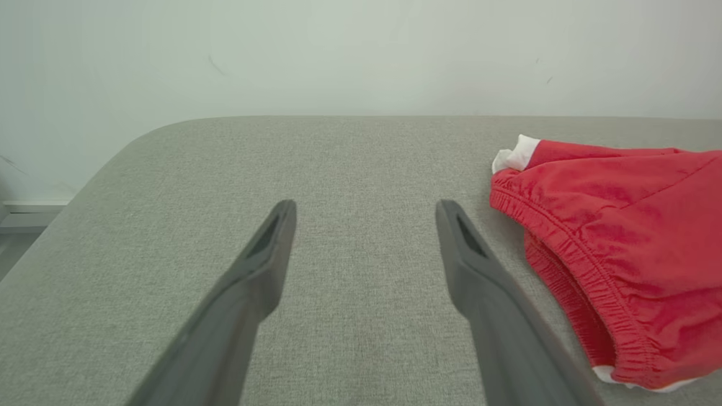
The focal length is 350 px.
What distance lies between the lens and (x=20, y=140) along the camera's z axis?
0.610 metres

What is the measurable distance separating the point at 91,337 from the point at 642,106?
0.836 m

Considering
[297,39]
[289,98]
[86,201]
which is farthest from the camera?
[289,98]

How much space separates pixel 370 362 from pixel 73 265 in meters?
0.235

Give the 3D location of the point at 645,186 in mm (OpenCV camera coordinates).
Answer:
(192, -11, 233)

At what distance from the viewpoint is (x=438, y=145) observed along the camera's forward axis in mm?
376

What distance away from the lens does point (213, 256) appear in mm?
263

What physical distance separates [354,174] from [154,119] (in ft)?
1.500

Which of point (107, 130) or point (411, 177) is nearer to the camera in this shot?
point (411, 177)

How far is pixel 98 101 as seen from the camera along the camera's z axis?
57.2cm

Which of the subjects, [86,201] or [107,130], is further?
[107,130]

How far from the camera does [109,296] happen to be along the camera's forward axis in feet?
0.794

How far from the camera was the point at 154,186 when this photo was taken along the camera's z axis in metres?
0.336

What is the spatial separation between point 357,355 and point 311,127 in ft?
0.922

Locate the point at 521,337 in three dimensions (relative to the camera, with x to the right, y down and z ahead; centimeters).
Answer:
(2.9, 2.5, 6.6)

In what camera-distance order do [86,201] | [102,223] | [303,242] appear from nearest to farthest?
[303,242] → [102,223] → [86,201]

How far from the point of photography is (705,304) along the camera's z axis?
199 millimetres

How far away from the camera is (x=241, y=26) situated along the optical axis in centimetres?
51.0

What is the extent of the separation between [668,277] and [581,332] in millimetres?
57

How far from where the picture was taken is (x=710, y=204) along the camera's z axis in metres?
0.226

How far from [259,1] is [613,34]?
558 millimetres

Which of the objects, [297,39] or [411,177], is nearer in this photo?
[411,177]

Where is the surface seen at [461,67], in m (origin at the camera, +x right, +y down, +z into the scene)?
(0.164, -0.222, 0.563)
